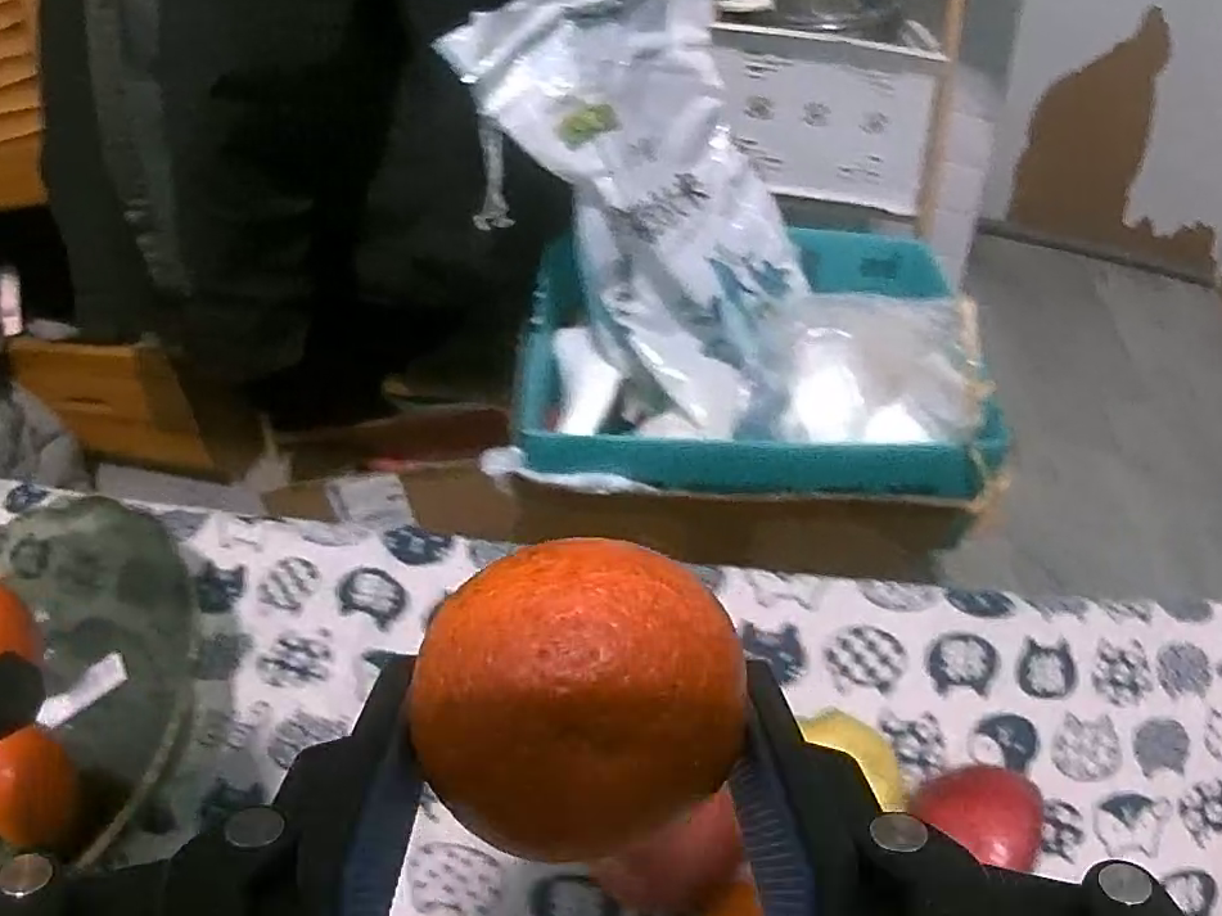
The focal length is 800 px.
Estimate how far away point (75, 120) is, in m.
0.539
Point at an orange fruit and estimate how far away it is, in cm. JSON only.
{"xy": [577, 693], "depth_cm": 9.1}
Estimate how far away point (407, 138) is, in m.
0.589
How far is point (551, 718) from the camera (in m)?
0.091
